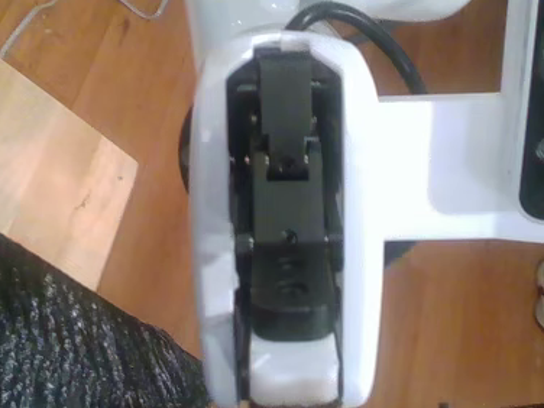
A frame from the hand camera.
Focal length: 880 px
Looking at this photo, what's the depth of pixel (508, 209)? 292 millimeters
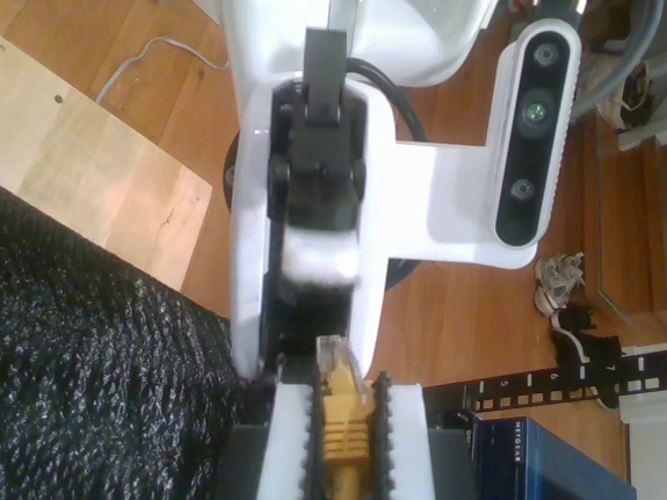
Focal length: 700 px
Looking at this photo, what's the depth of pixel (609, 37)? 4385 millimeters
